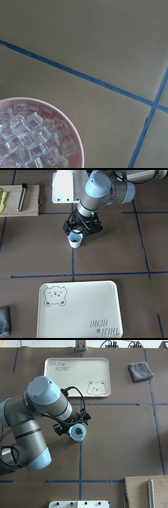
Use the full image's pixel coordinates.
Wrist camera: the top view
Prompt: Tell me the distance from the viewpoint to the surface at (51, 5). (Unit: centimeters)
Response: 39.8 cm

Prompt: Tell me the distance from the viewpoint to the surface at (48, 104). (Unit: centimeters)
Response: 29.8 cm

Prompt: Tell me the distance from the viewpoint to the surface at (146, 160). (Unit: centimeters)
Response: 39.9 cm

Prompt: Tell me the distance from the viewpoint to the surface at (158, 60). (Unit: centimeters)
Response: 40.4 cm

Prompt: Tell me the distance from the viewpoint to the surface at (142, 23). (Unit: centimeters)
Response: 40.5 cm

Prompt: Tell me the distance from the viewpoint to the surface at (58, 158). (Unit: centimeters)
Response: 33.0 cm

